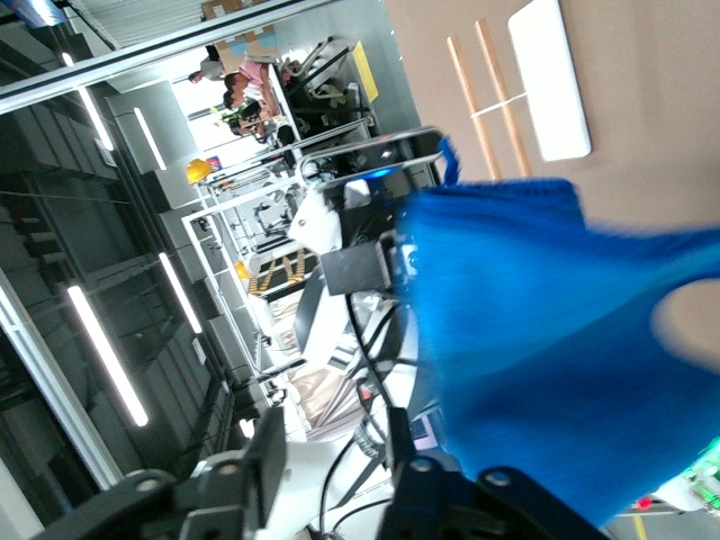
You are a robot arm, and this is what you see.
Query: depth from camera for the surface at column 397, row 201
Result: approximately 315 mm
Query: Camera distance of the towel at column 541, row 336?
Result: approximately 189 mm
Query: What's the range from the camera to the surface at column 520, row 278?
Result: approximately 188 mm
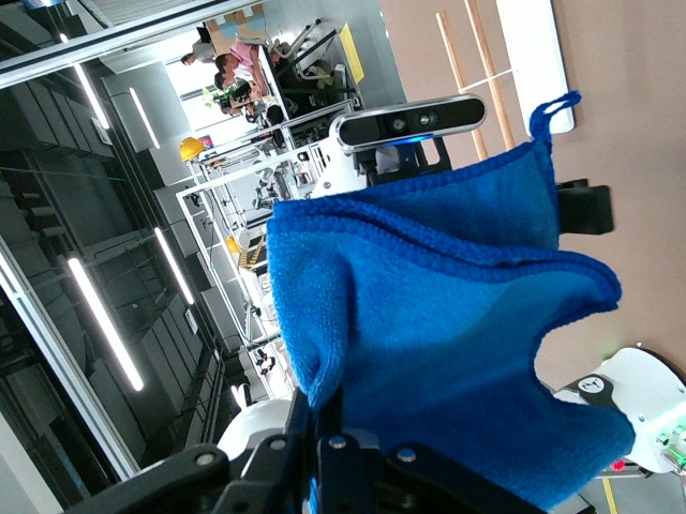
Query: depth from camera for the towel at column 430, row 321
Result: approximately 154 mm
Query: Camera distance of the surface at column 555, row 21?
Result: approximately 570 mm
Query: What's the range from the camera to the surface at column 378, row 382?
Result: approximately 159 mm
